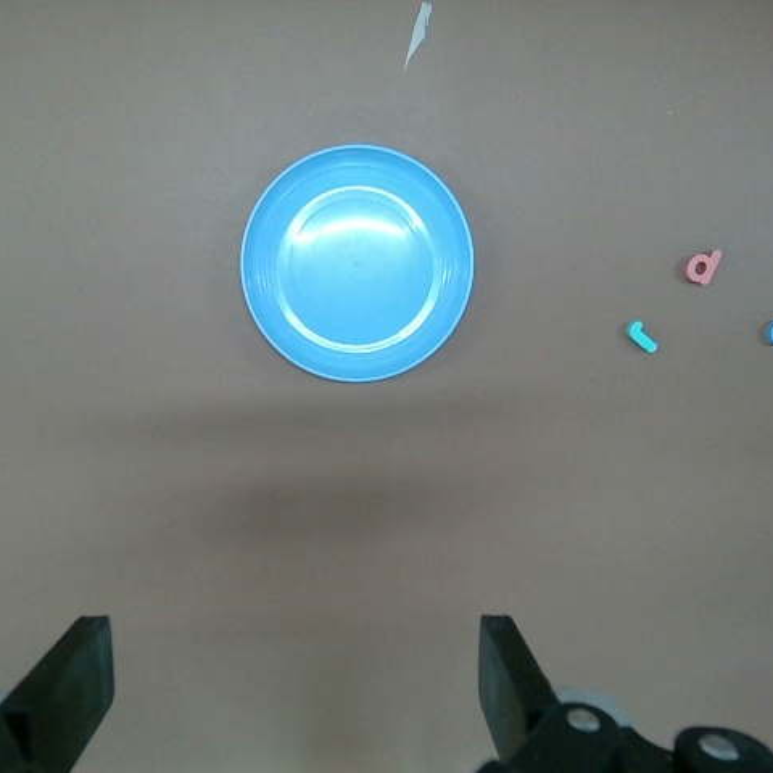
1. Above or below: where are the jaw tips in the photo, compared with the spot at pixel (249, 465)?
Below.
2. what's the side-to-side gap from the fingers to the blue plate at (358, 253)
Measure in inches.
1.1 in right.
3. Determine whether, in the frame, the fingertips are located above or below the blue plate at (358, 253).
Below.
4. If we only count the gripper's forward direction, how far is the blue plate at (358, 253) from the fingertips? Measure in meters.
About 0.394 m.
